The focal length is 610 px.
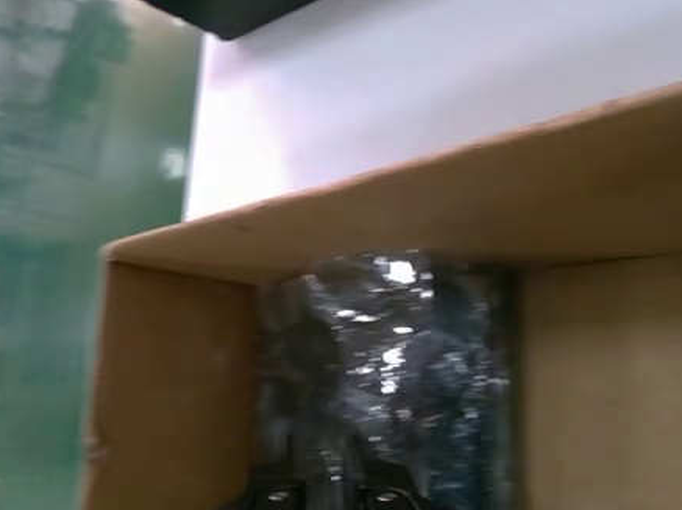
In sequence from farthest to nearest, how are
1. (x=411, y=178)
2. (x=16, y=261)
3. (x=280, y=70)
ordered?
(x=16, y=261) → (x=280, y=70) → (x=411, y=178)

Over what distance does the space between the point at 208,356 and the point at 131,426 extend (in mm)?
63

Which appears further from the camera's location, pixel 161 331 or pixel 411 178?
pixel 161 331

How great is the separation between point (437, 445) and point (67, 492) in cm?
241.0

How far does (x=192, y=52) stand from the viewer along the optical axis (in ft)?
7.196

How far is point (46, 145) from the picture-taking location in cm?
314.0

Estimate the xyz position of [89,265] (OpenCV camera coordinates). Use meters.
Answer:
(-1.051, 0.046, 2.501)

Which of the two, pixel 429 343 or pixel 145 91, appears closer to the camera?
pixel 429 343

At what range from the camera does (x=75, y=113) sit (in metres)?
2.915

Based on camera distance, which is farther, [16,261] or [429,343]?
[16,261]

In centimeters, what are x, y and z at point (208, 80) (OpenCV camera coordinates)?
(-13.2, -17.4, 59.7)

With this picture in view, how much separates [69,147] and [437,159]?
10.118 feet

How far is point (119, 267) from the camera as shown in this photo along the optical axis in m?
0.336

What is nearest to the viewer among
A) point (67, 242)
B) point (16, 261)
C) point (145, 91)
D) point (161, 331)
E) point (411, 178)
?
point (411, 178)

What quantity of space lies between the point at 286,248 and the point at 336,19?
10.12 inches

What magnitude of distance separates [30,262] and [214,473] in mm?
3019

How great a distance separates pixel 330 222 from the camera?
10.03 inches

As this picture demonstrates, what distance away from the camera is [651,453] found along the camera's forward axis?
0.911 ft

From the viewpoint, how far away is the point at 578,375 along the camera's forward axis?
30.5 centimetres

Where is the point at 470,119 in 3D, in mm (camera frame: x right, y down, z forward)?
(79, -84, 379)

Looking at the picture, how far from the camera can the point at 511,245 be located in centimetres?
28.1

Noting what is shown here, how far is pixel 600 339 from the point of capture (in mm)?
300

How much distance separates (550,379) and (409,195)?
15.0 cm
